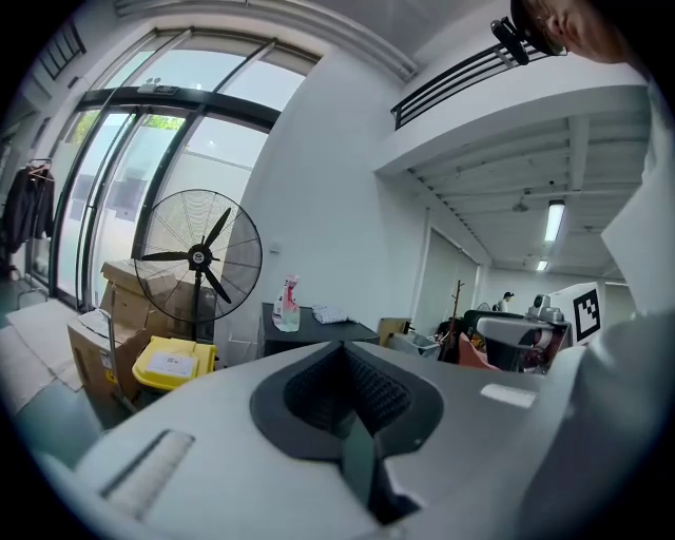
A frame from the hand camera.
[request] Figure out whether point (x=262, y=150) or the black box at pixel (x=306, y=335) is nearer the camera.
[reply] The black box at pixel (x=306, y=335) is closer.
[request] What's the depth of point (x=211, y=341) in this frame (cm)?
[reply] Close to 127.9 cm.
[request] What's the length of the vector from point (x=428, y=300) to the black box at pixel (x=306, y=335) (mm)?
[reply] Looks like 2771 mm.
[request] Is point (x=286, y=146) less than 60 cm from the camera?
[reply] no
